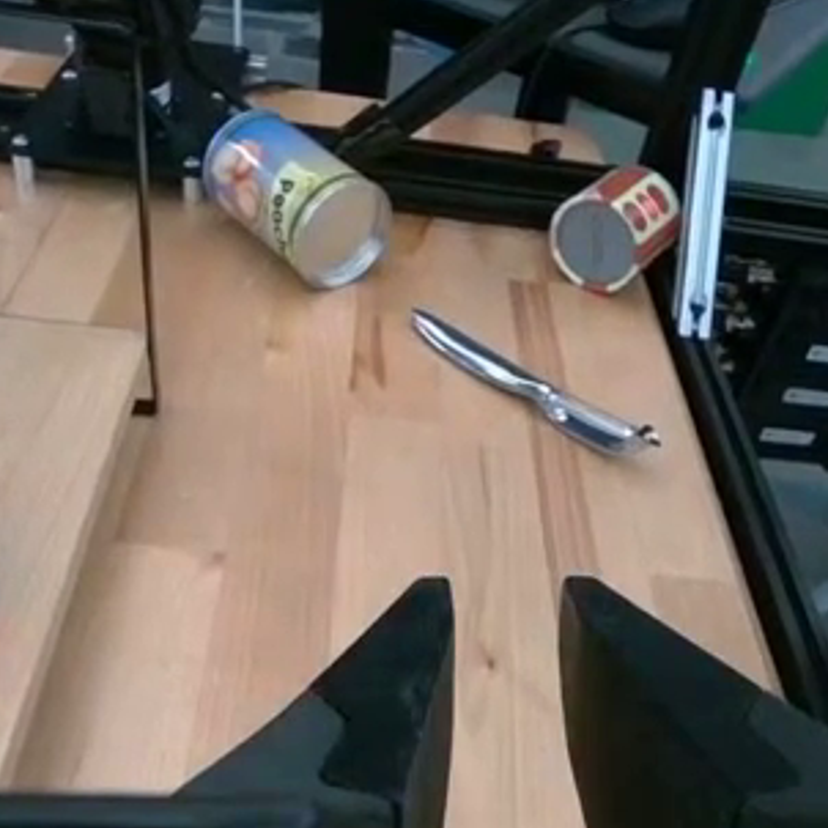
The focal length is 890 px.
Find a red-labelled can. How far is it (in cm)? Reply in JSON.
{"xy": [615, 223], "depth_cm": 53.6}
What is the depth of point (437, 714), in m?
0.077
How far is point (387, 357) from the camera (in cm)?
49.2
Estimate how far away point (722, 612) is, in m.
0.396
